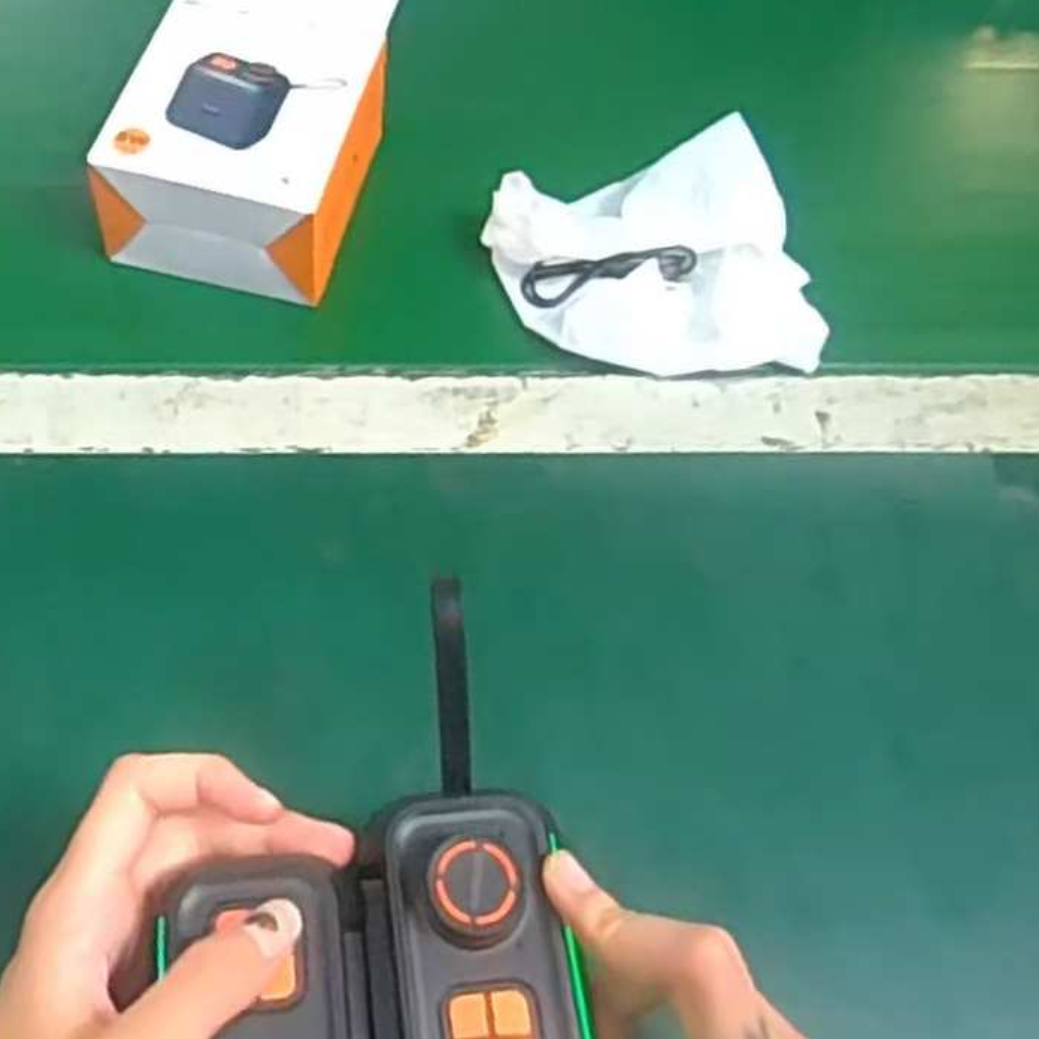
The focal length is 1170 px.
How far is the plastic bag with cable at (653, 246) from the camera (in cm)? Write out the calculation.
Endpoints: (480, 243), (787, 243)
Real span ≈ 13.0 cm
Span in pixels = 787 − 480 = 307 px
Depth = focal length × real span / span in pixels = 1170 × 13.0 / 307 = 49.5 cm
